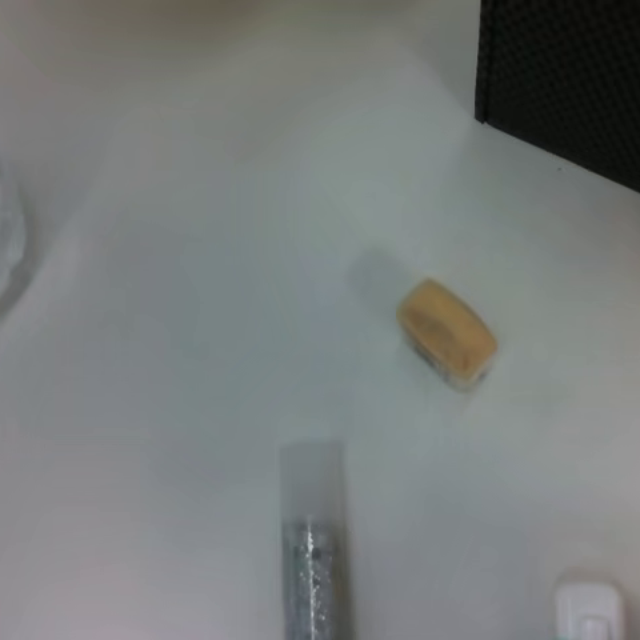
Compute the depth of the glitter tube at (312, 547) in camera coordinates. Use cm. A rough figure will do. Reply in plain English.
The glitter tube at (312, 547) has a depth from the camera of 19 cm.
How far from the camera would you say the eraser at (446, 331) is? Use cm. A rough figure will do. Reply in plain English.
The eraser at (446, 331) sits 17 cm from the camera.
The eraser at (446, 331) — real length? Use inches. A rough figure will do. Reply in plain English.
Lengthwise, the eraser at (446, 331) comes in at around 1 in.
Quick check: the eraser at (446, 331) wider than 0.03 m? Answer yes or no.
no
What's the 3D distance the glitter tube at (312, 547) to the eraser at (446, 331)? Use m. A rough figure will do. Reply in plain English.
From the glitter tube at (312, 547) to the eraser at (446, 331) it is 0.06 m.
